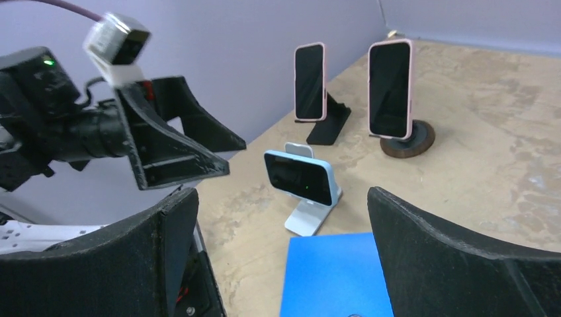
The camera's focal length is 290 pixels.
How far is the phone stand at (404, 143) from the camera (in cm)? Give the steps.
Physical span ≈ 9.1 cm
Opposite edges: (386, 154), (433, 128)
Span in the image = √((433 - 386)² + (154 - 128)²) = 54 px
Depth = focal length · physical span / span in the image = 290 · 9.1 / 54 = 48.9 cm
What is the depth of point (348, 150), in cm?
57.5
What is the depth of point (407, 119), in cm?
44.0
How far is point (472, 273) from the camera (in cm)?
6.8
